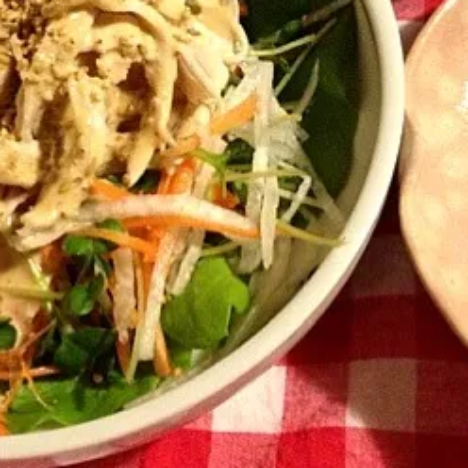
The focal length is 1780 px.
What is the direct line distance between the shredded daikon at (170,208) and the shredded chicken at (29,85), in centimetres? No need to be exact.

4

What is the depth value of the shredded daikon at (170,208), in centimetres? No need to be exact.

39

